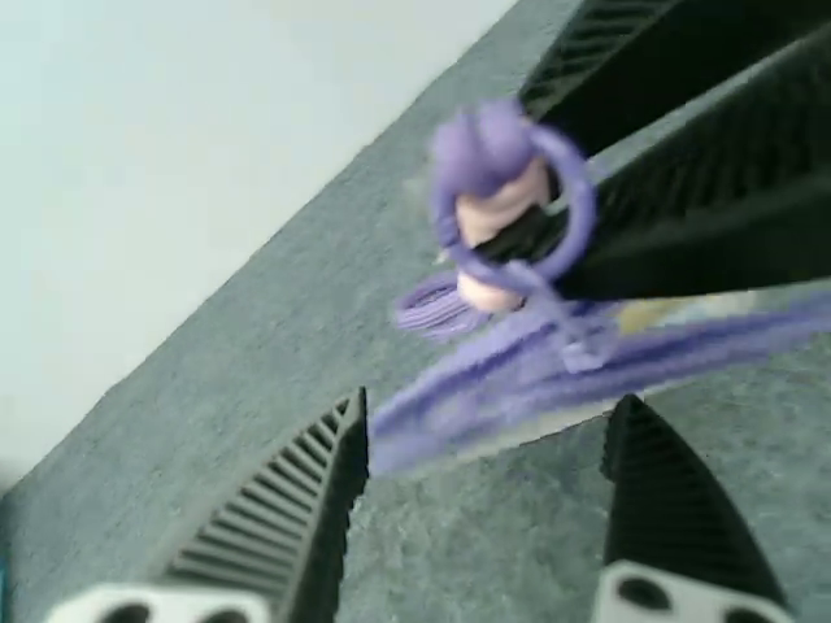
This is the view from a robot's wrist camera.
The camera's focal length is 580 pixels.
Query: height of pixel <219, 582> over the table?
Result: Approximately 224 mm.
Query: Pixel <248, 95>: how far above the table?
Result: Approximately 109 mm.
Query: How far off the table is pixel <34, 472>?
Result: Approximately 0 mm.
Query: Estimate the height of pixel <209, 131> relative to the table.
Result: Approximately 109 mm.
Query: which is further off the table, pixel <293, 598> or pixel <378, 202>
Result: Pixel <293, 598>.
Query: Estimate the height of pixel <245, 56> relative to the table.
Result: Approximately 133 mm.
